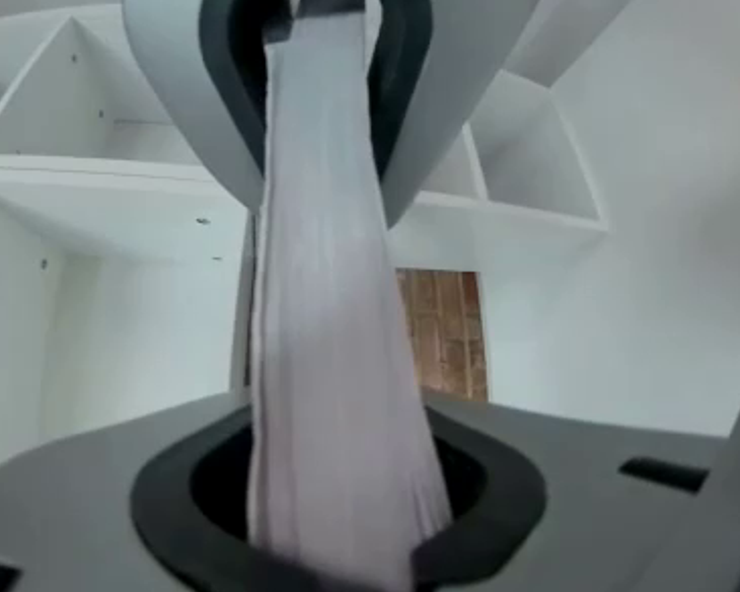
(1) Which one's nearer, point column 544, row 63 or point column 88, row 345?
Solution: point column 88, row 345
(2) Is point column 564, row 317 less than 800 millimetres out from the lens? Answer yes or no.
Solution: Yes
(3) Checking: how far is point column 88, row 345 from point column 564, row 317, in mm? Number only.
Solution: 745
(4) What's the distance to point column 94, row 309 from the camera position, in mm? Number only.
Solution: 366
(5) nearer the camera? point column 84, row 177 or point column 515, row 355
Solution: point column 84, row 177
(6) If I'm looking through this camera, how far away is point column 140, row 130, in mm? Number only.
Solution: 427
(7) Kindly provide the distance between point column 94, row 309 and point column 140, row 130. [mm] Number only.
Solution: 344
